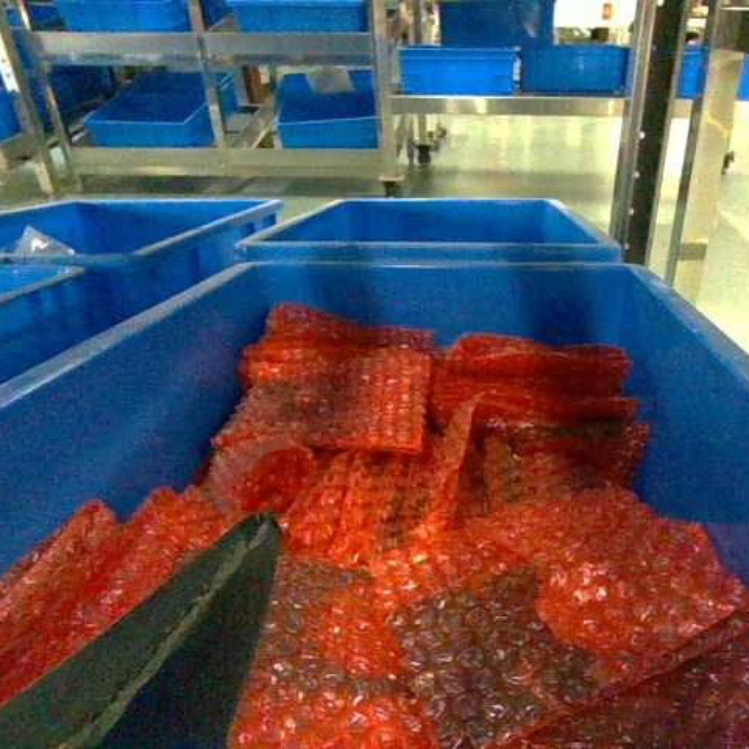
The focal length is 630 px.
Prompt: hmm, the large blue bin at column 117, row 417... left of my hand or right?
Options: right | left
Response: left

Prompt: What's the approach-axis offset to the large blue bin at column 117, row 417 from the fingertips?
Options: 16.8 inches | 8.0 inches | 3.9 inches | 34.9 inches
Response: 8.0 inches

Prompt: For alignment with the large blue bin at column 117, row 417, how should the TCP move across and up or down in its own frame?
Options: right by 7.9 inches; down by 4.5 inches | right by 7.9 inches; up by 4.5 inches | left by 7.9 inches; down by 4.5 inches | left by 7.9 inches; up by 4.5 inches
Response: left by 7.9 inches; down by 4.5 inches

